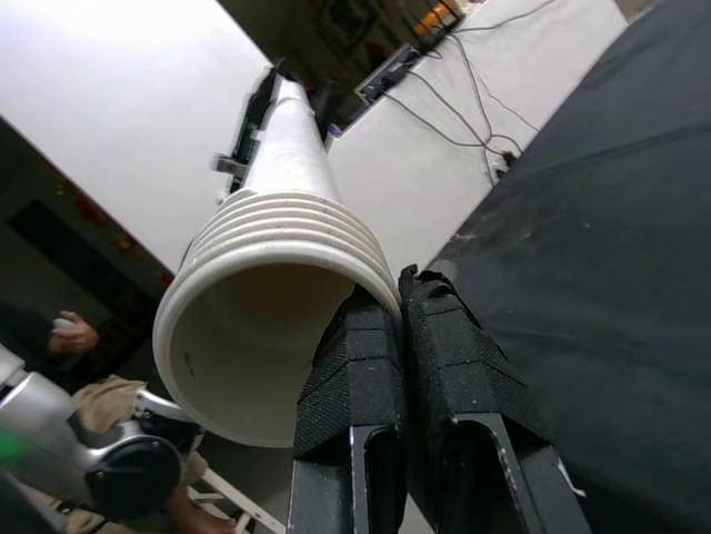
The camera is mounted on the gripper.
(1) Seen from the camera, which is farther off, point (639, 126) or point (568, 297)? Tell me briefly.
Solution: Probably point (639, 126).
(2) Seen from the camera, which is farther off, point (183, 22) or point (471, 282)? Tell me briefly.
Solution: Probably point (183, 22).
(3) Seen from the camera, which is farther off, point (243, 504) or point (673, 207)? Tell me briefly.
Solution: Probably point (243, 504).
